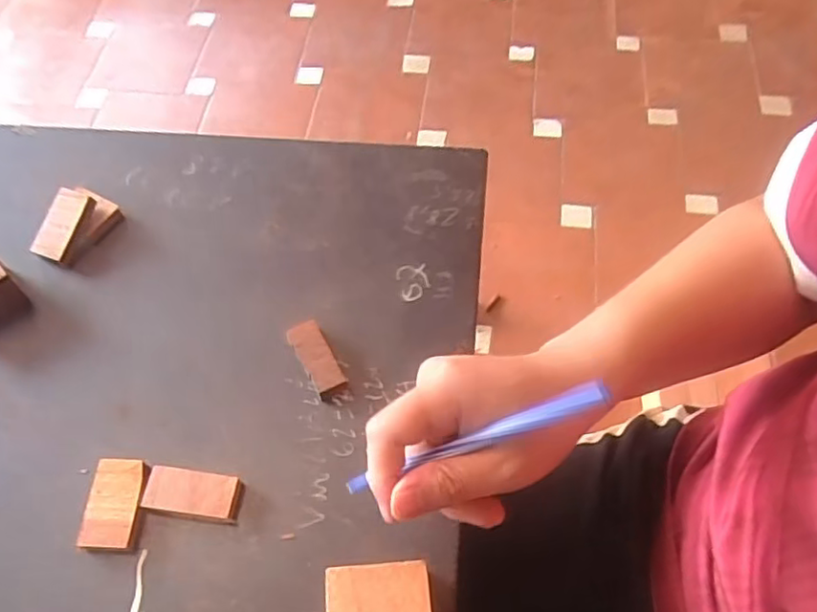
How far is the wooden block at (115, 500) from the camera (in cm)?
38.3
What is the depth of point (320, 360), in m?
0.41
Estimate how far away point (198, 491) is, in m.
0.38
